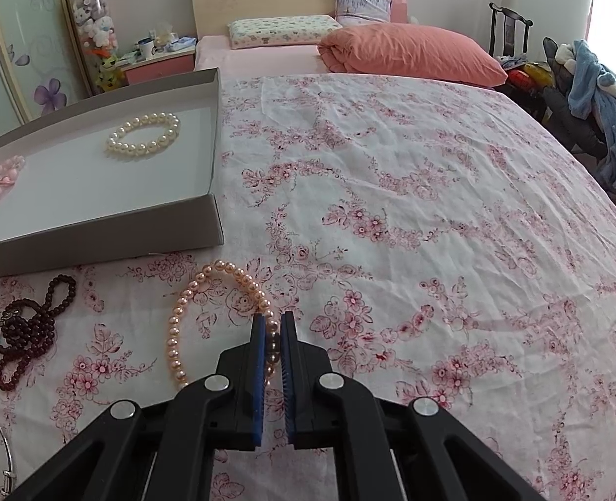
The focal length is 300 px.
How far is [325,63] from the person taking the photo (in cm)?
118.3

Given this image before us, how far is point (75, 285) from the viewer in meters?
0.133

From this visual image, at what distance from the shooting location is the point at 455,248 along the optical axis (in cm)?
16.1

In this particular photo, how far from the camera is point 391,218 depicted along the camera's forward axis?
0.570 feet

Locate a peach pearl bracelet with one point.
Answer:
(175, 335)

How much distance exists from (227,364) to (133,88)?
0.297 m

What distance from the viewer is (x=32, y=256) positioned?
12.2 centimetres

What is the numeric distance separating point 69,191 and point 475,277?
11.29 inches

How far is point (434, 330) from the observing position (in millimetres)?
130

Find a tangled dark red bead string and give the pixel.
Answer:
(27,334)

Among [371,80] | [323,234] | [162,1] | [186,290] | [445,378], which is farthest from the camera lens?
[162,1]

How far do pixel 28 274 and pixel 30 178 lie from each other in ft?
0.453

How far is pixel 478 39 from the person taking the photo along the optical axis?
193.8cm

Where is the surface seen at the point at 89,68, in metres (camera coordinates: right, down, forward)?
(-1.444, -1.259, 1.392)

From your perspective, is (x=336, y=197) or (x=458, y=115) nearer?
(x=336, y=197)

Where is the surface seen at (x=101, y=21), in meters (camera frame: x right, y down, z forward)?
(-1.230, -1.440, 1.148)

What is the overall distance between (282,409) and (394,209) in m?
0.128

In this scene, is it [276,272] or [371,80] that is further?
[371,80]

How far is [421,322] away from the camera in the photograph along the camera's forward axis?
133 mm
